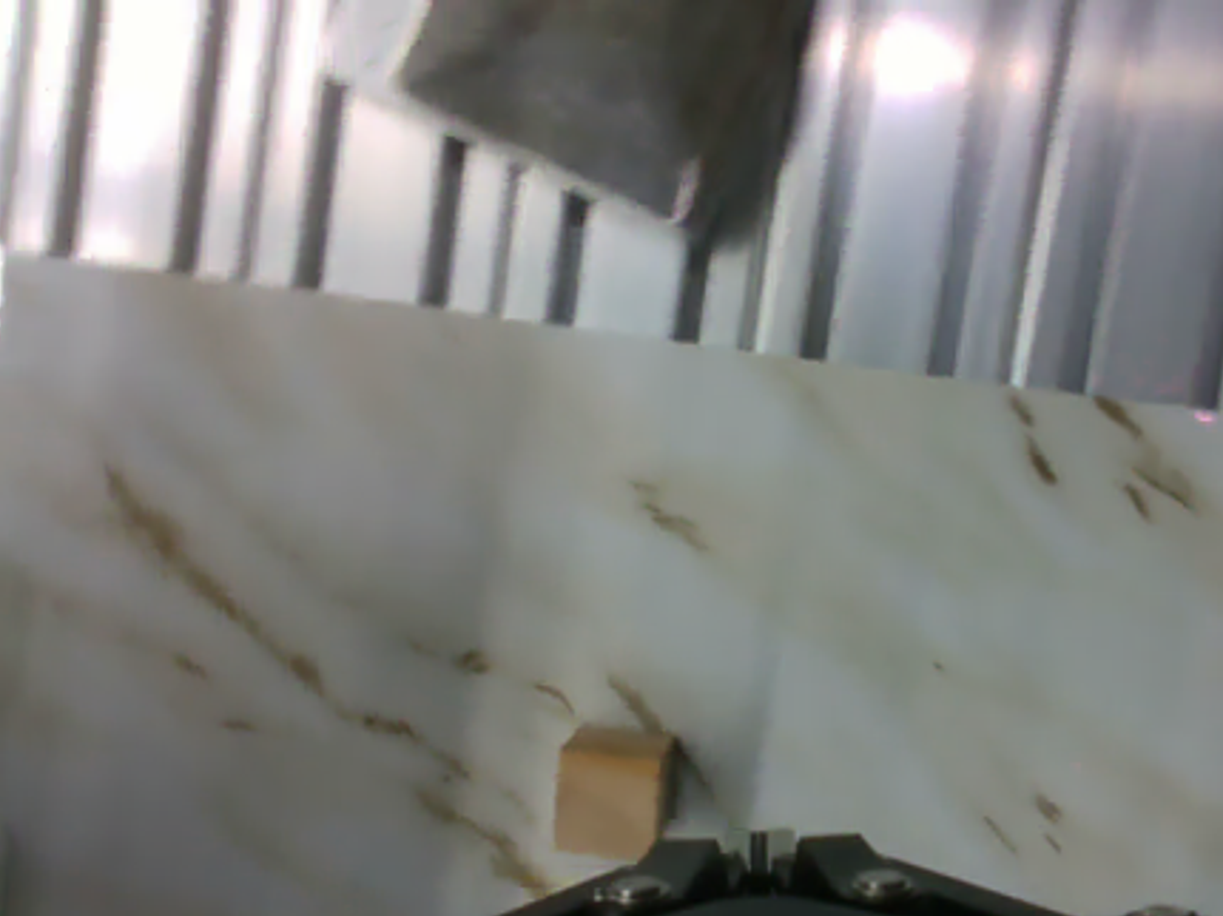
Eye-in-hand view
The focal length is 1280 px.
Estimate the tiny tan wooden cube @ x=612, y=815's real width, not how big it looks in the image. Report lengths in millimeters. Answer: 33
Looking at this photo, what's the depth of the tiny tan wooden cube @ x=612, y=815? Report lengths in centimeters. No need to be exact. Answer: 38
